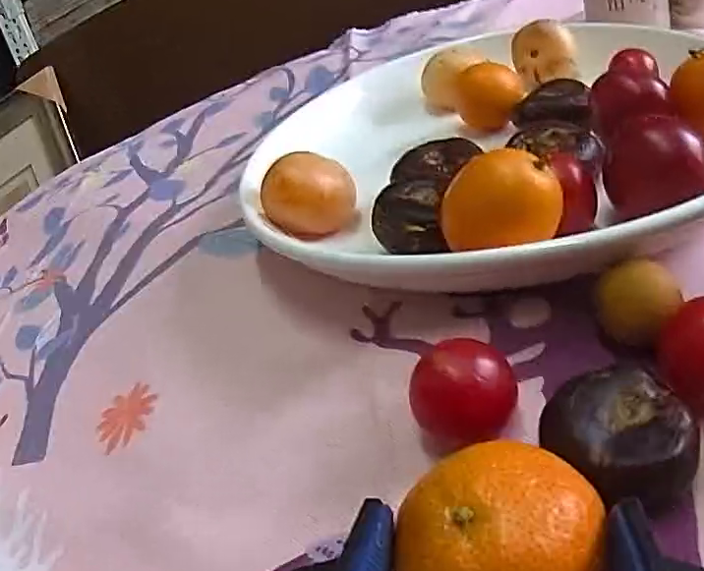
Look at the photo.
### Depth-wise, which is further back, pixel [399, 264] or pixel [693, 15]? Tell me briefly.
Pixel [693, 15] sits farther back.

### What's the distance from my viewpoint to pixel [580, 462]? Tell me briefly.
It's roughly 12.7 cm from the lens.

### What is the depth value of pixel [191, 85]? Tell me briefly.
I'd estimate 110.6 cm.

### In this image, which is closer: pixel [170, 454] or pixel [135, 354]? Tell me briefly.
Going with pixel [170, 454].

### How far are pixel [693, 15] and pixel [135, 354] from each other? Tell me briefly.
Approximately 44.0 cm.

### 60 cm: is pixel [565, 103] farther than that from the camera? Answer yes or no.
no

